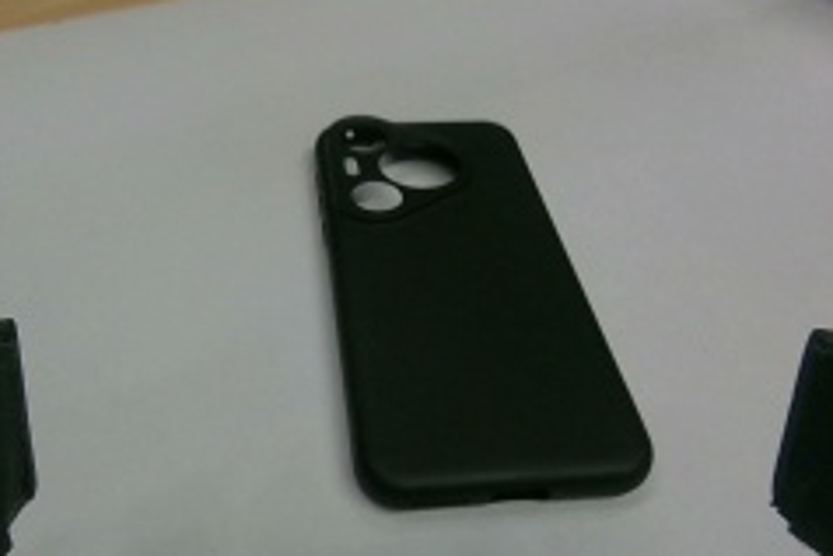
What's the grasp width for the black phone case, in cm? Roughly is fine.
8

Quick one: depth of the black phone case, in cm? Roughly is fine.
20

